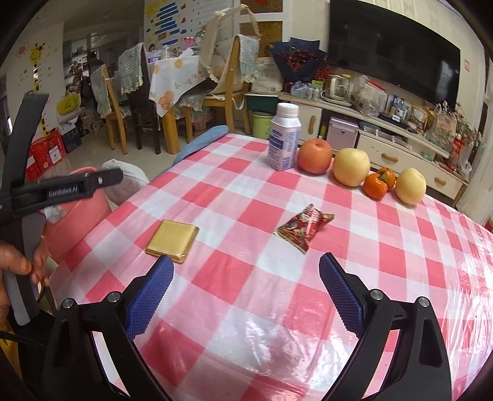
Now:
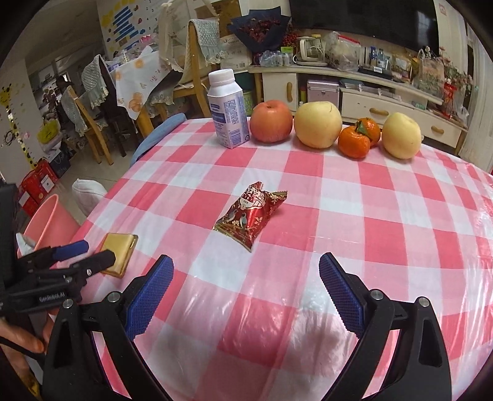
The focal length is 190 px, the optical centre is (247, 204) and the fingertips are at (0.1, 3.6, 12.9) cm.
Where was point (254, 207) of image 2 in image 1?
[312, 221]
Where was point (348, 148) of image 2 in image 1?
[371, 190]
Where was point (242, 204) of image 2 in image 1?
[303, 218]
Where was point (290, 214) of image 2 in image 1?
[331, 232]
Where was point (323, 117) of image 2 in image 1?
[359, 163]
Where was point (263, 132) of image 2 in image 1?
[309, 164]
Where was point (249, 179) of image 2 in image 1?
[298, 200]
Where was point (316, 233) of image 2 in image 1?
[348, 248]
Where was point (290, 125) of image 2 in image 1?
[329, 163]
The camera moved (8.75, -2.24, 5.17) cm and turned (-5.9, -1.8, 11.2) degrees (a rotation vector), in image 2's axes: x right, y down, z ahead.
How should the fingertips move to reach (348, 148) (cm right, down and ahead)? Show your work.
In image 1: (371, 190)
Lens distortion: too large to triangulate
Depth by eye ≈ 25.3 cm
Right of the camera ≈ 15.4 cm
Down from the camera ≈ -8.5 cm
Offset = (right, down, depth) - fingertips = (15.4, -8.5, 25.3) - (0.1, 3.6, 12.9) = (15.3, -12.1, 12.4) cm
Between the fingers? no
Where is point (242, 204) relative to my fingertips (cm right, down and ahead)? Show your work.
In image 1: (303, 218)
Lens distortion: small
Corrected for the turn = (303, 218) rotated by (5.9, 1.8, -11.2) degrees = (309, 187)
Disparity in x = 309 - 242 = 67 px
Pixels from centre = 309 - 247 = 62 px
Depth = (focal length * move right - pixels from centre * move ahead) / disparity = (190 * 8.75 - 62 * 5.17) / 67 = (1662.5 - 320.54) / 67 = 1341.96 / 67 = 20.0 cm
Right of the camera = (x - centre x) * depth / focal length = (242 - 247) * 20.0 / 190 = -0.5 cm
Down from the camera = (y - centre y) * depth / focal length = (204 - 204) * 20.0 / 190 = 0.0 cm
Offset = (right, down, depth) - fingertips = (-0.5, 0.0, 20.0) - (0.1, 3.6, 12.9) = (-0.6, -3.6, 7.1) cm
Between the fingers? no
